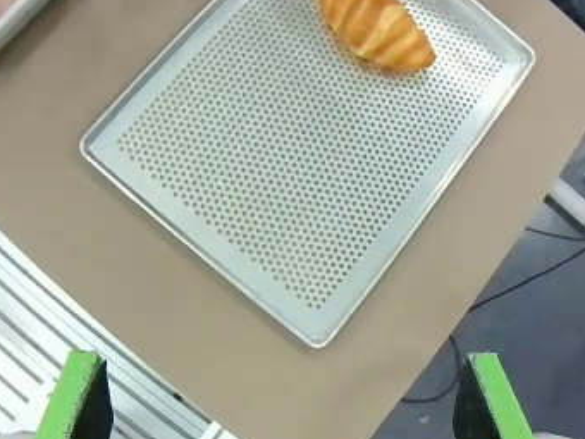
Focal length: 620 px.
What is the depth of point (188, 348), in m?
0.571
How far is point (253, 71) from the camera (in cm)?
62.6
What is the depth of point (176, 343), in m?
0.571
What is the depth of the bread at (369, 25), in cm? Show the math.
Actual size ≈ 6.9 cm
Edges: (348, 47), (396, 0)
Apparent size = √((396 - 348)² + (47 - 0)²) = 67 px
Depth = focal length × actual size / apparent size = 620 × 6.9 / 67 = 63.9 cm
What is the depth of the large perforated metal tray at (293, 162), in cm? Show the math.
Actual size ≈ 30.8 cm
Edges: (201, 14), (431, 206)
Apparent size = √((431 - 201)² + (206 - 14)²) = 300 px
Depth = focal length × actual size / apparent size = 620 × 30.8 / 300 = 63.7 cm
